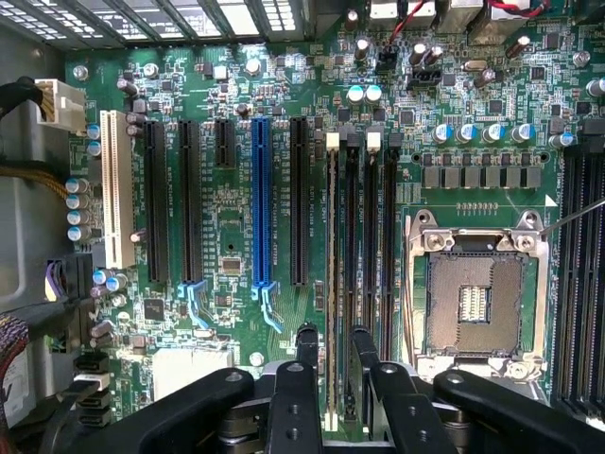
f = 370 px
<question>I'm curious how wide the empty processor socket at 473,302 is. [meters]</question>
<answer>Roughly 0.049 metres.</answer>
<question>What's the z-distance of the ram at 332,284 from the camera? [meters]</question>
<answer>Close to 0.207 metres.</answer>
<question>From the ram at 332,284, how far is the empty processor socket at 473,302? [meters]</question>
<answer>Looks like 0.078 metres.</answer>
